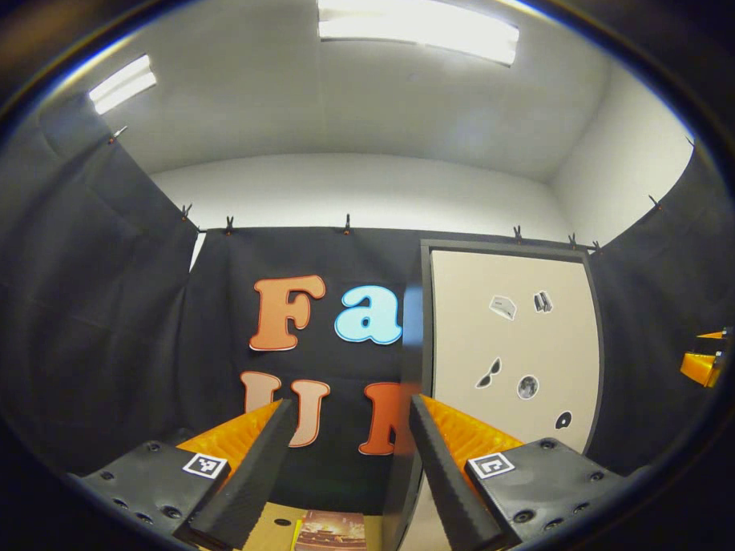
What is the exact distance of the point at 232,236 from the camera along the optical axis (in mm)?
1033

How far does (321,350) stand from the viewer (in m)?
0.781

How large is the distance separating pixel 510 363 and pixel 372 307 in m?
0.551

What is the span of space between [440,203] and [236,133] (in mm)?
1895

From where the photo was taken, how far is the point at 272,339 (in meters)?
0.805

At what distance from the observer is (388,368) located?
736 millimetres

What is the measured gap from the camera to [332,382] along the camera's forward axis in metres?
0.725

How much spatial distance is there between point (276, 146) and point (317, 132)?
42.6 cm

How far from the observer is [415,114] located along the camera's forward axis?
5.253 ft

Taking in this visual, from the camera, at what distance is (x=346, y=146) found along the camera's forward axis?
2.036 m

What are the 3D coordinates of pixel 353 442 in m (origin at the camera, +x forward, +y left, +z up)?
(0.628, 0.036, -0.580)

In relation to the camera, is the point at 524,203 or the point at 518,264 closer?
the point at 518,264

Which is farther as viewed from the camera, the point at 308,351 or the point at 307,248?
the point at 307,248

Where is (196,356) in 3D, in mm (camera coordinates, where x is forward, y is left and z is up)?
(739, 619, -336)

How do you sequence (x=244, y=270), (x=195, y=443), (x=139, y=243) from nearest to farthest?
(x=195, y=443)
(x=139, y=243)
(x=244, y=270)

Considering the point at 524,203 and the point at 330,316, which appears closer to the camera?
the point at 330,316

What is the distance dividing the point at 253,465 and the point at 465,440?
3.42 inches

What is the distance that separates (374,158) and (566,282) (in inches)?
82.80

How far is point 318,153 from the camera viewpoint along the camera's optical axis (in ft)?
6.906

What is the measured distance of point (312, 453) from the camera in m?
0.614

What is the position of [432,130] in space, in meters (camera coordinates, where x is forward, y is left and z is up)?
(1.757, -0.554, 1.356)

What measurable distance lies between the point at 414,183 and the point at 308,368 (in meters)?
1.802

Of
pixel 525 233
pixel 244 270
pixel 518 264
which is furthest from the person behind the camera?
pixel 525 233
